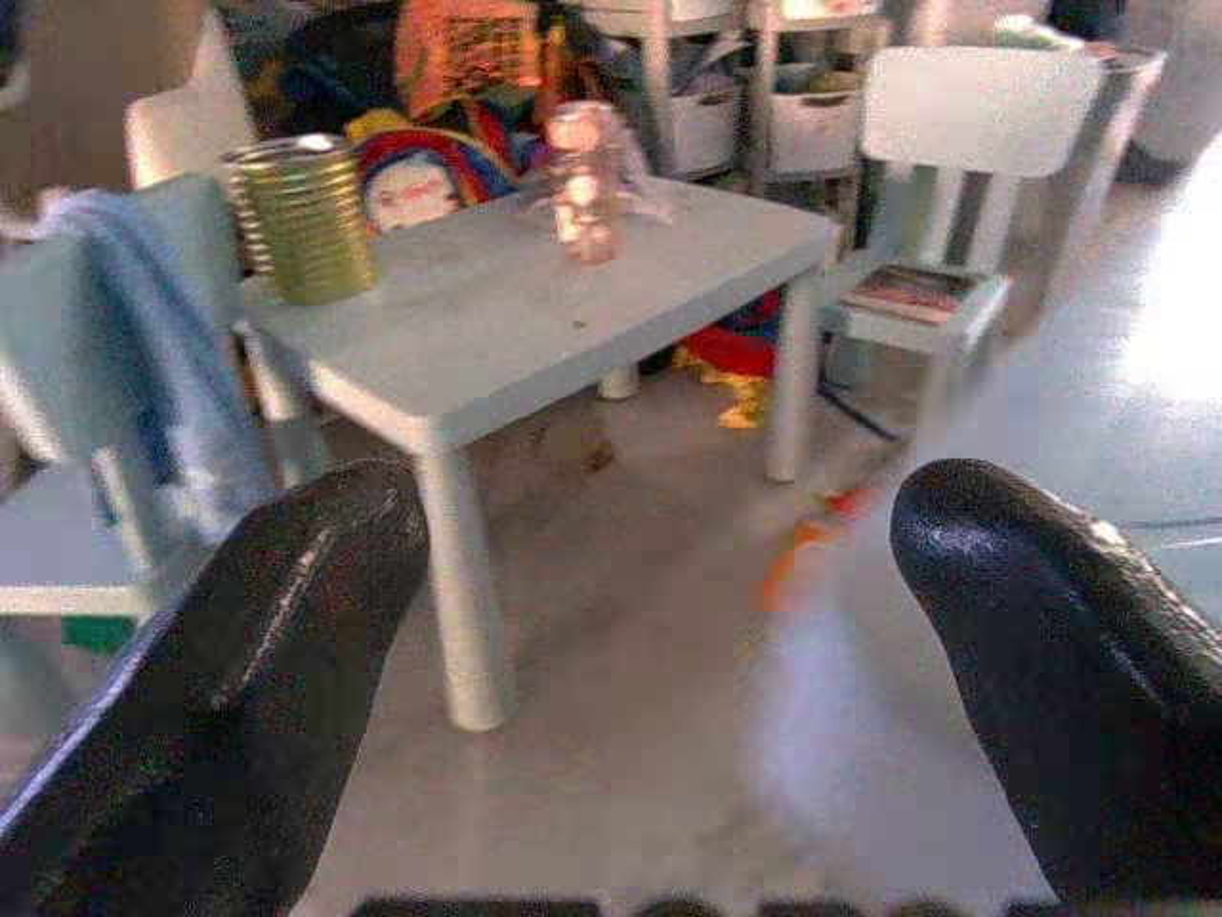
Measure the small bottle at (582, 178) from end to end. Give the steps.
Real size ≈ 18.5 cm
Opposite edges: (581, 102), (585, 260)
Apparent size = √((585 − 581)² + (260 − 102)²) = 158 px
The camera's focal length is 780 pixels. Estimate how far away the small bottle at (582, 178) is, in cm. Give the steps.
Depth = focal length × real size / apparent size = 780 × 18.5 / 158 = 91.3 cm
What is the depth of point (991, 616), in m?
0.081
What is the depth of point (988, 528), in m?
0.085
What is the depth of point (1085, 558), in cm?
7.5
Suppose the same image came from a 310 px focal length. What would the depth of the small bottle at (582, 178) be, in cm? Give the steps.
Depth = focal length × real size / apparent size = 310 × 18.5 / 158 = 36.3 cm
